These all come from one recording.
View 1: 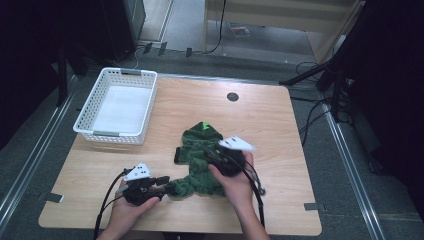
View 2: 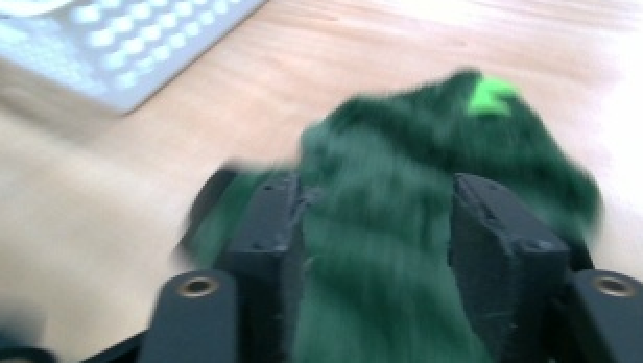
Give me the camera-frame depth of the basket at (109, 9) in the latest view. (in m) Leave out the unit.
0.267
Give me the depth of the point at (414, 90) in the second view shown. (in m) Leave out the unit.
0.251
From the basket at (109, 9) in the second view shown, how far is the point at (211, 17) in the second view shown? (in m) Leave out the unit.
0.077
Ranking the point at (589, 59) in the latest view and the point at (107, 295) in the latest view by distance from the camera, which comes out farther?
point at (589, 59) in the latest view
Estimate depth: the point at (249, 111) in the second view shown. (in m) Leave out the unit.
0.284
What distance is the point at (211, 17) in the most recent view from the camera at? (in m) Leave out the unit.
0.327
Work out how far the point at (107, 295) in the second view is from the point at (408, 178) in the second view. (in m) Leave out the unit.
0.151
